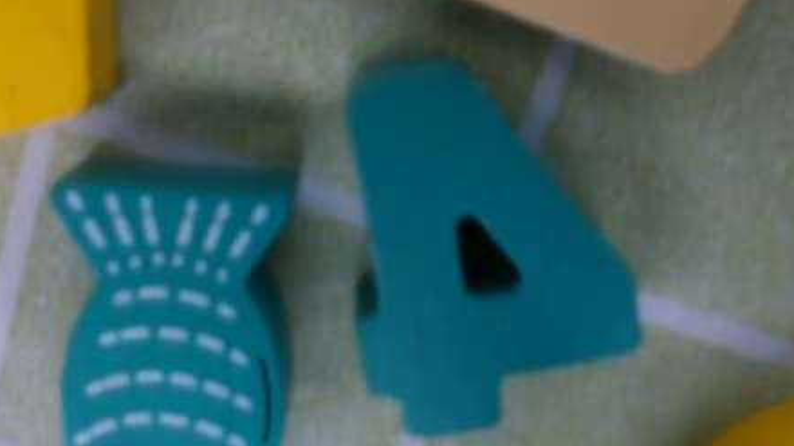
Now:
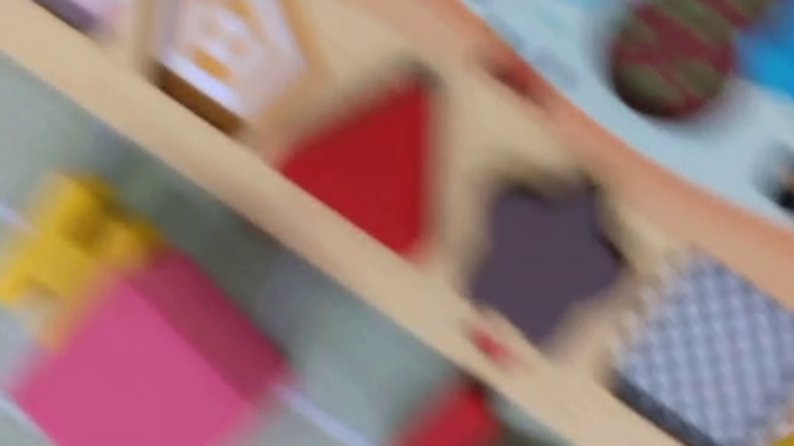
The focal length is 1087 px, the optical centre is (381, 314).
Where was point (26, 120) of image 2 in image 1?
out of view
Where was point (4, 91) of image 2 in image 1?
out of view
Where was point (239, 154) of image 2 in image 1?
out of view
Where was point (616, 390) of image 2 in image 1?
out of view
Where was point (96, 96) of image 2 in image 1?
out of view
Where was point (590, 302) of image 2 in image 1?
out of view
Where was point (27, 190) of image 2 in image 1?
out of view
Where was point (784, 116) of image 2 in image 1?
out of view
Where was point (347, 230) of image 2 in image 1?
out of view
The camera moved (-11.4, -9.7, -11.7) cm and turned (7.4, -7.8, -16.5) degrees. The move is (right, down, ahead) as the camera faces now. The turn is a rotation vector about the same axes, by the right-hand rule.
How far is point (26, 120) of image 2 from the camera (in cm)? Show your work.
In image 1: out of view, so can't triangulate
Depth ≈ 24.4 cm
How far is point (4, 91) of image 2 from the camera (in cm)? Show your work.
In image 1: out of view, so can't triangulate
Depth ≈ 24.3 cm
